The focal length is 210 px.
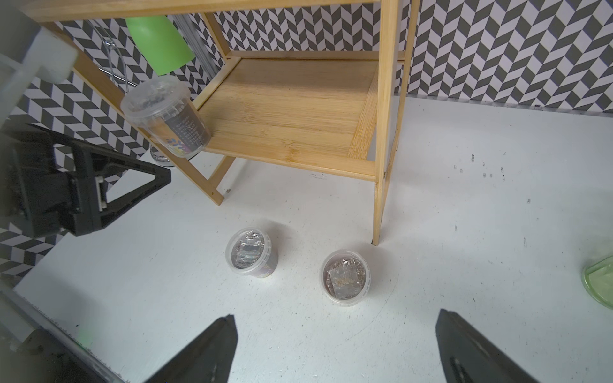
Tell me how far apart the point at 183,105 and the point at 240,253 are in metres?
0.200

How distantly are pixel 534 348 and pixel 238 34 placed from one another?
886mm

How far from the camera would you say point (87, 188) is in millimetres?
177

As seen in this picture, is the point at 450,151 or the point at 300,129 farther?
the point at 450,151

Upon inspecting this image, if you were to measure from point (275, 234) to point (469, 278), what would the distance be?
0.321m

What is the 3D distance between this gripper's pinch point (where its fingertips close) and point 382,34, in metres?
0.146

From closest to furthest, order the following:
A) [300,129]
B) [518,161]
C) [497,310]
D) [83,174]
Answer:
[83,174] → [300,129] → [497,310] → [518,161]

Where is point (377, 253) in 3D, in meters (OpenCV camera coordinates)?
(0.090, 0.081, 0.359)

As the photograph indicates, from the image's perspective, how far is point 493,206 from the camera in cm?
37.5

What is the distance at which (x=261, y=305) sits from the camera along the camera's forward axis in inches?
13.37

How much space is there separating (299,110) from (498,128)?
442 millimetres

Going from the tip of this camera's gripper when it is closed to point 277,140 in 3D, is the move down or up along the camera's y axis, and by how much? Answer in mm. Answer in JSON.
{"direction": "up", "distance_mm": 121}

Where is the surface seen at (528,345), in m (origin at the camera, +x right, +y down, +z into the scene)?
(0.263, 0.174, 0.274)

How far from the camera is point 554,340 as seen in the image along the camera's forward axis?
0.273m

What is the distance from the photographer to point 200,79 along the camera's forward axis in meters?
0.752

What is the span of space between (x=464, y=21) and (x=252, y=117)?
0.454m

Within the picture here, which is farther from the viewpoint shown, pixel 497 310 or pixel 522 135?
pixel 522 135

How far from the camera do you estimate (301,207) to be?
1.382 ft

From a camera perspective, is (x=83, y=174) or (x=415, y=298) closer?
(x=83, y=174)

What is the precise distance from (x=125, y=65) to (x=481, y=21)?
852 millimetres

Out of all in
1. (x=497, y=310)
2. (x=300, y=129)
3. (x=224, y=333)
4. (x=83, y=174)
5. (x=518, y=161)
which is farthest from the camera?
(x=518, y=161)

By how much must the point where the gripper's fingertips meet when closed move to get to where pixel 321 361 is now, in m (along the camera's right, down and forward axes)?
(-0.005, 0.155, 0.199)

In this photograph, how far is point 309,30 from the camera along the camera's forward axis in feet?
1.789

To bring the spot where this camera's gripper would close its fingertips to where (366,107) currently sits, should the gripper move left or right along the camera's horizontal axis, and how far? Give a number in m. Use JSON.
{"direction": "right", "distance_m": 0.055}

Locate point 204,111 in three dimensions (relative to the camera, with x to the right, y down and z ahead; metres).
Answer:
(-0.184, -0.130, 0.331)

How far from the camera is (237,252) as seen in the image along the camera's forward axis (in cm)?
32.7

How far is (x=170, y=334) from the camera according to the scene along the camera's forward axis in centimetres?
33.6
